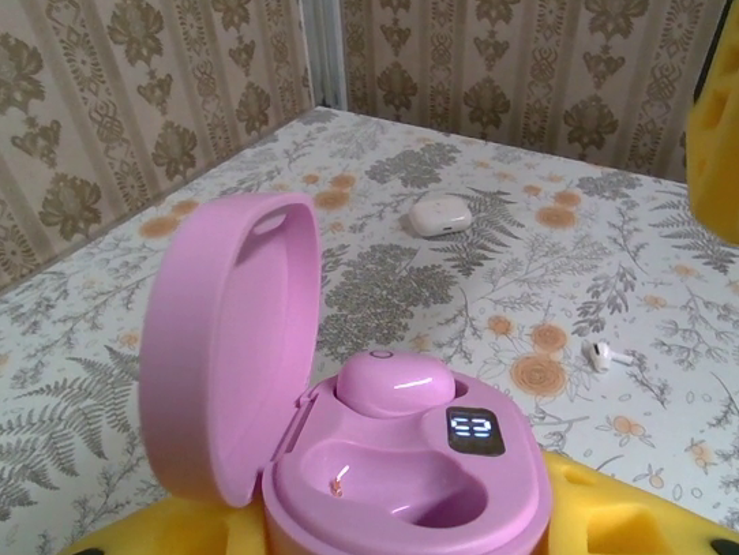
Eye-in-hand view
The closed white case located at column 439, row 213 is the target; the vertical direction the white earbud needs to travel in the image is up.
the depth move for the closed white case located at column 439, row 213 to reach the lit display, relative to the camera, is closer
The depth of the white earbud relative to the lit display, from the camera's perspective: farther.
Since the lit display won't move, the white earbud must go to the left in the image to meet it.
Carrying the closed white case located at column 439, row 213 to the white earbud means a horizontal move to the right in the frame.
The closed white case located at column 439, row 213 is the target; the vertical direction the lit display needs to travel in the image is up.
